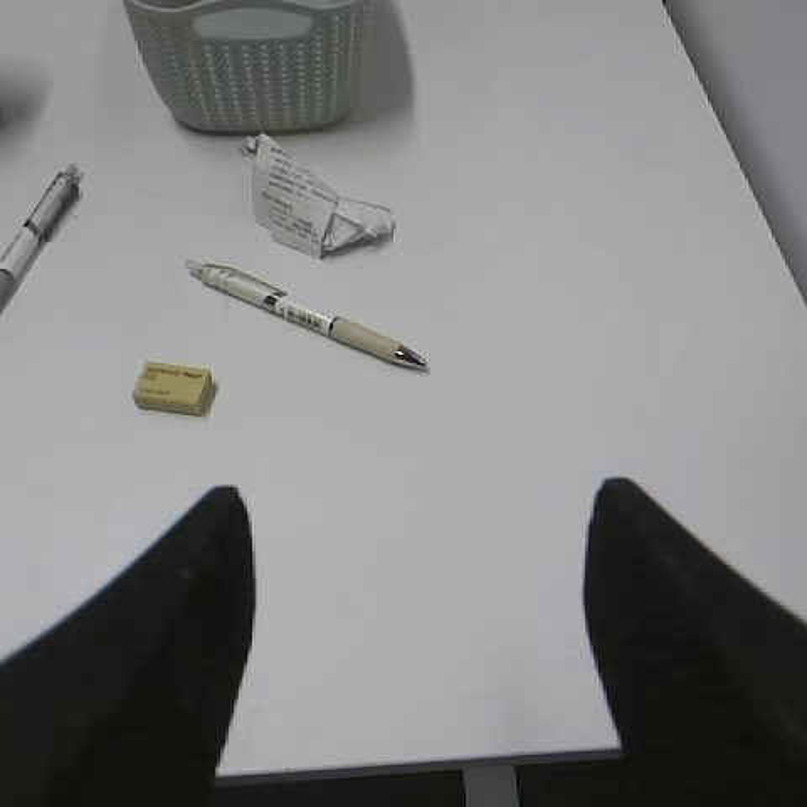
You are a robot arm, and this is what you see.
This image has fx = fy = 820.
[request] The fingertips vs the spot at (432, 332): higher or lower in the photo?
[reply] lower
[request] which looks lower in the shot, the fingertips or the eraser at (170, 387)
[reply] the fingertips
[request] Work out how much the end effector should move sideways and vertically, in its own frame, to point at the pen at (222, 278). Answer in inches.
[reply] left by 4.1 inches, then down by 2.5 inches
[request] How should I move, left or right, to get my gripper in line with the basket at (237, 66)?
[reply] left
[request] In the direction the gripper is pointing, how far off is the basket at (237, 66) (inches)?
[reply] 16.5 inches
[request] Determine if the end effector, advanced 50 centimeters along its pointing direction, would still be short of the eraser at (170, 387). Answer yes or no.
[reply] no
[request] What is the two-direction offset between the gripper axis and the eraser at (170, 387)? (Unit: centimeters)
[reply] left by 11.8 centimeters, then down by 9.7 centimeters
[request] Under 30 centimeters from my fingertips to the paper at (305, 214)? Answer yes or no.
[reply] no
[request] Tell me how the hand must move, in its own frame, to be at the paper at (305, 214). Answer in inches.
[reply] left by 2.4 inches, then down by 1.4 inches, then forward by 14.1 inches
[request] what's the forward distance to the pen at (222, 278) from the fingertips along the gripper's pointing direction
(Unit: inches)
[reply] 13.0 inches
